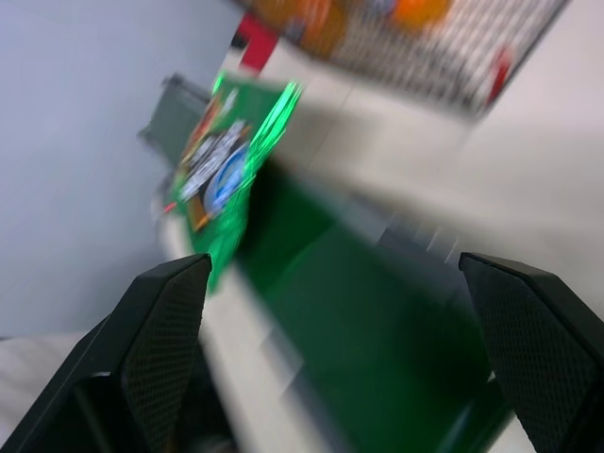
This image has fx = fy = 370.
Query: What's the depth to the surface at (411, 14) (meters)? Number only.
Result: 0.278
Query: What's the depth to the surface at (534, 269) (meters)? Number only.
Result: 0.080
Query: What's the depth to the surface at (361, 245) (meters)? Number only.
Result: 0.181
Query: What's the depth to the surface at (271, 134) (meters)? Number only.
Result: 0.240
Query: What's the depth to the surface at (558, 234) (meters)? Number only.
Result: 0.182
